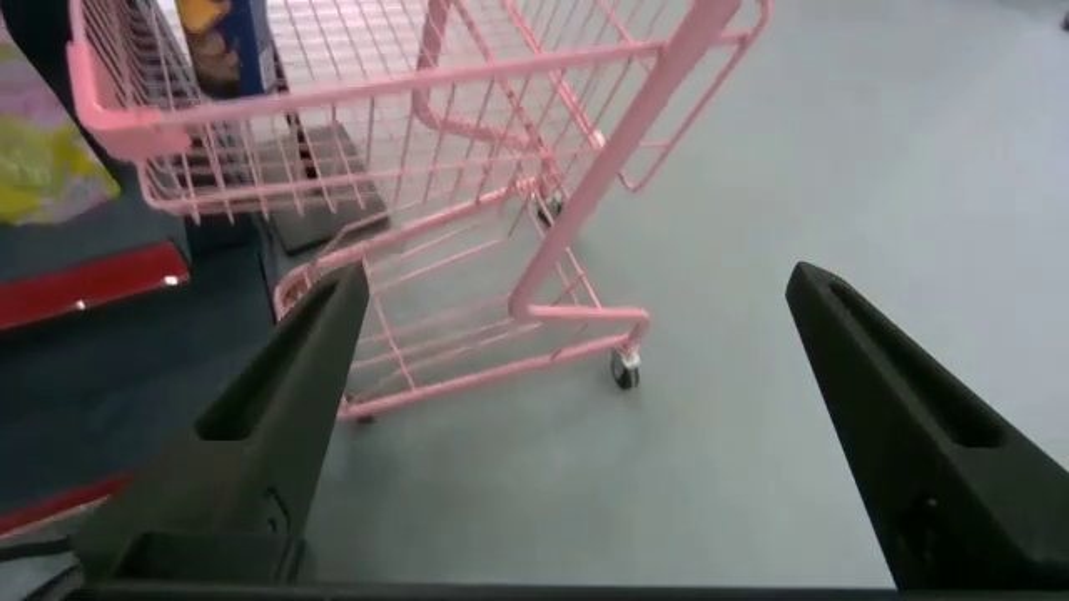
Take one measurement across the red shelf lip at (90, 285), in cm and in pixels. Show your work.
True size ≈ 4.3 cm
Edges: (84, 262), (95, 304)
Apparent size = √((95 - 84)² + (304 - 262)²) = 43 px
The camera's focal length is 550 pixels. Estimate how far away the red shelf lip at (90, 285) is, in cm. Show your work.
Distance from the camera = focal length × true size / apparent size = 550 × 4.3 / 43 = 55.0 cm
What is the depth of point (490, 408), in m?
1.019
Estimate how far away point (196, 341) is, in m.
0.893
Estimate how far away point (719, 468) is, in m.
1.019
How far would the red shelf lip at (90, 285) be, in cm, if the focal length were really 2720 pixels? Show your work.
Distance from the camera = focal length × true size / apparent size = 2720 × 4.3 / 43 = 272.0 cm
